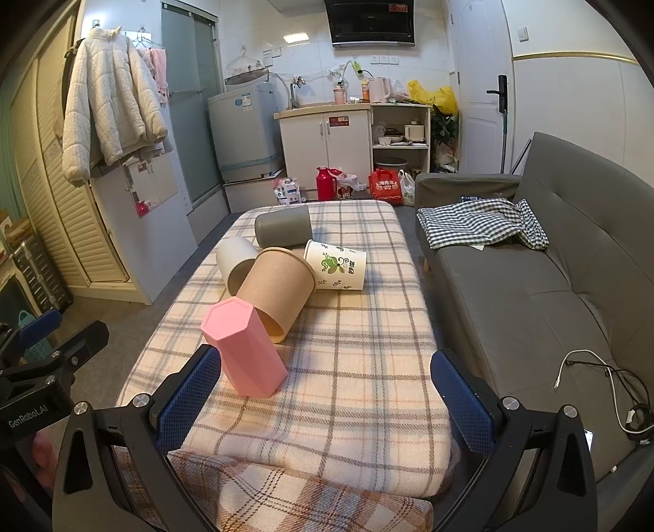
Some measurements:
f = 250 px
Between the kraft cup at (278,289) and the spot at pixel (258,424), the one that comes first in depth is the spot at pixel (258,424).
From the viewpoint of this photo, the spot at pixel (254,141) is 172.7 centimeters away.
In camera coordinates, the spot at pixel (254,312) has a depth of 21.2 centimeters.
The depth of the spot at pixel (318,479) is 15.1 centimeters.
In terms of distance to the camera, between the spot at pixel (455,250) and the spot at pixel (325,330) the larger belongs to the spot at pixel (455,250).
